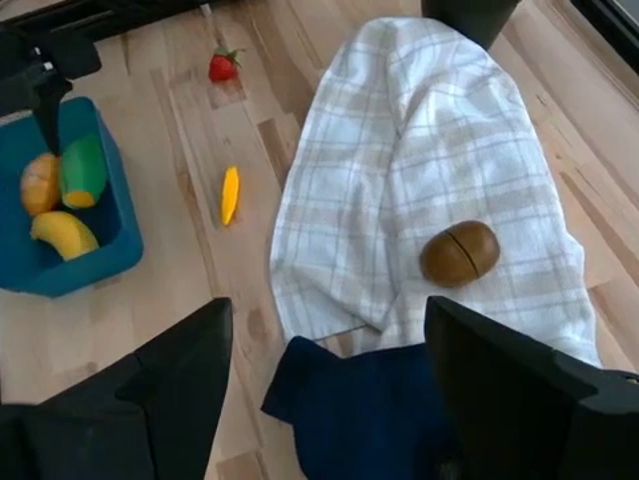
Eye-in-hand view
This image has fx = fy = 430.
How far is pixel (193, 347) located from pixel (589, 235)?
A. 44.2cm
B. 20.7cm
A
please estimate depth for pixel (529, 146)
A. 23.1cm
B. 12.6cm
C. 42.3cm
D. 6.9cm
C
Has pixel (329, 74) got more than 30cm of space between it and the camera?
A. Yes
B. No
A
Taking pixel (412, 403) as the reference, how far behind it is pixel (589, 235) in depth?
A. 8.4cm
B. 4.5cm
A
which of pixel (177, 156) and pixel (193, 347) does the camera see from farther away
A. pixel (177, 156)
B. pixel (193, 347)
A
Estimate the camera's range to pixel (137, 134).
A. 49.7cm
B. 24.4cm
A
